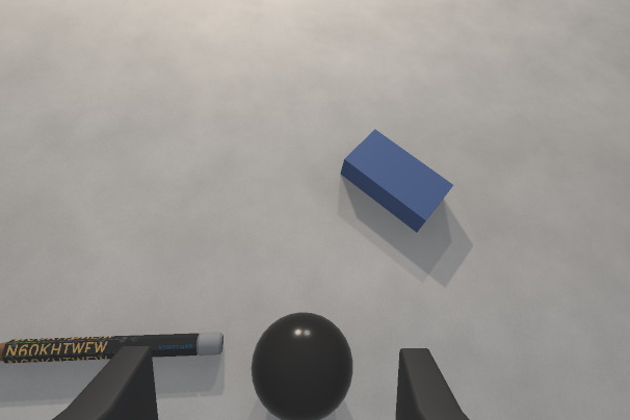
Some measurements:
Q1. left or right for the block at (395,179)
A1. right

Q2. what sideways move puts the gripper in line with the pencil at (107,347)?
A2. left: 85 millimeters

Q3. Camera view: the spot at pixel (59,240) left or right of the gripper?
A3. left

Q4. What's the distance between the gripper's fingertips and the ball at (302,367)?
A4. approximately 71 millimeters

Q5. Does the TCP fall short of the block at (395,179) after 300 millimeters along its heading?
A5. nope

